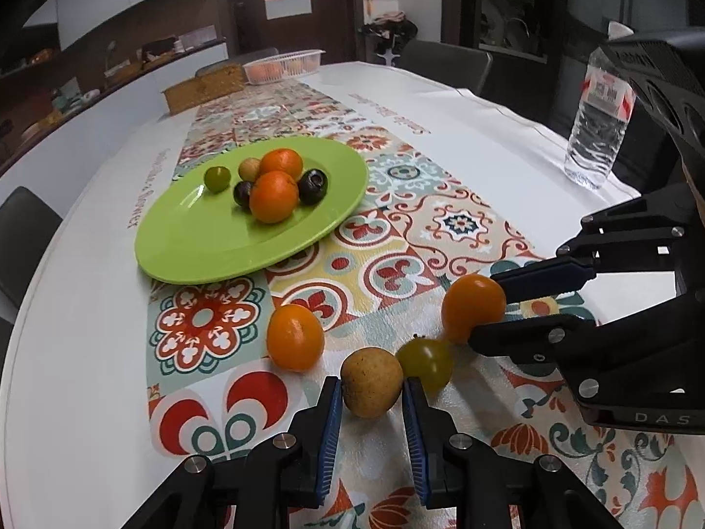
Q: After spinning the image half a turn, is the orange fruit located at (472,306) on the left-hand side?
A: Yes.
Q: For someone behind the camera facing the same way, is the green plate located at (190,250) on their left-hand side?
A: Yes.
